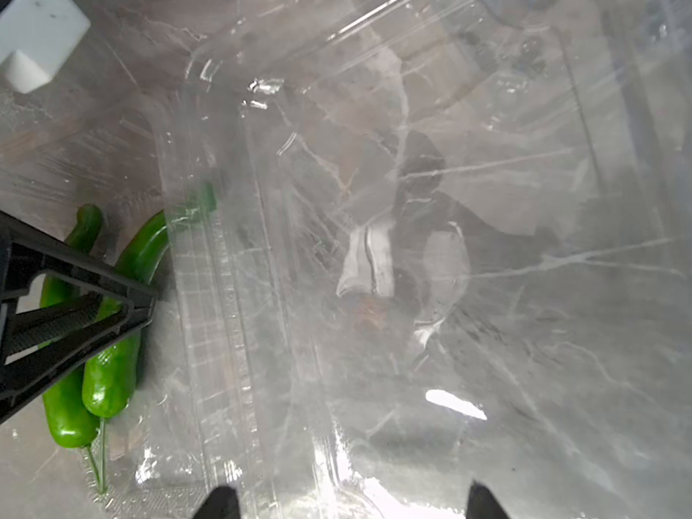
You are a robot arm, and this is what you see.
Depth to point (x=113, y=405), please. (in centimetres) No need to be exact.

It's about 22 centimetres away.

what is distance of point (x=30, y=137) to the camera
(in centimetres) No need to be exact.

Roughly 27 centimetres.

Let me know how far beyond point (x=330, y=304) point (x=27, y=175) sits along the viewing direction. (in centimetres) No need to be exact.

Point (x=27, y=175) is farther by 6 centimetres.

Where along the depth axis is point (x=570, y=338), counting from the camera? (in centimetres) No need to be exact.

Close to 18 centimetres.

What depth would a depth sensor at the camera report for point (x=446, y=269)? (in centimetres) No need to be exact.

That's 19 centimetres.

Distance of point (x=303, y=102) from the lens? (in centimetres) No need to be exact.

Point (x=303, y=102) sits about 21 centimetres away.

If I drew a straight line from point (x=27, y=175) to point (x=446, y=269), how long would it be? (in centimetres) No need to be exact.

The distance is about 23 centimetres.

